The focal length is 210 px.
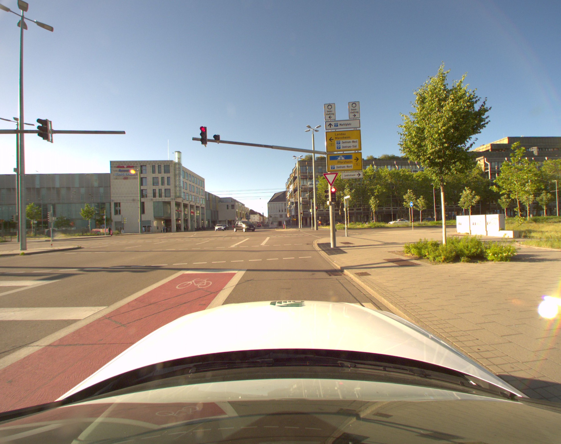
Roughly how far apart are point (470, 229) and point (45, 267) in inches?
941

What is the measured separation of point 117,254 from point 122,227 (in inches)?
2476

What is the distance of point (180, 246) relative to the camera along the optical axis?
47.0 feet

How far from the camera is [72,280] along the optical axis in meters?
5.72

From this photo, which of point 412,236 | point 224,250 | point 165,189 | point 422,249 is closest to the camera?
point 422,249

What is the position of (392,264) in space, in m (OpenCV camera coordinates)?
(3.38, 1.34, 6.55)

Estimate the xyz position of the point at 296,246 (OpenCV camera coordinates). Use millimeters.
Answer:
(710, 1528, 12733)

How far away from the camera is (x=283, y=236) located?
67.6ft

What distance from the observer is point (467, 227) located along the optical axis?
621 inches

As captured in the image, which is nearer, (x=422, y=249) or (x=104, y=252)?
(x=422, y=249)

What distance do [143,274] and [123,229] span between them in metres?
68.8

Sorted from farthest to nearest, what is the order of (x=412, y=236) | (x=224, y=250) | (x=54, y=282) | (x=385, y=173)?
(x=385, y=173)
(x=412, y=236)
(x=224, y=250)
(x=54, y=282)

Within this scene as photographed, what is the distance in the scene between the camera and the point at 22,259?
9.39 metres

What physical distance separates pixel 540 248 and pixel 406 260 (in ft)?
18.1

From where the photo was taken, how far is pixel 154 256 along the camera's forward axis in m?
9.85

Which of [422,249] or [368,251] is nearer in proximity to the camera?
[422,249]

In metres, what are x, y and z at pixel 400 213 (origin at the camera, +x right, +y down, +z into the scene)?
(38.04, -2.23, 68.68)

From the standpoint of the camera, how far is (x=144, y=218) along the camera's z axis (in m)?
61.1

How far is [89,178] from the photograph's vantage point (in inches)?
2378

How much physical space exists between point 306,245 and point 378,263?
6616 millimetres

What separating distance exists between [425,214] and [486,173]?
24.1 meters

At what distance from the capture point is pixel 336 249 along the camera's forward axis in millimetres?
10700

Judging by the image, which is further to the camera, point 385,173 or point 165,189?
point 165,189
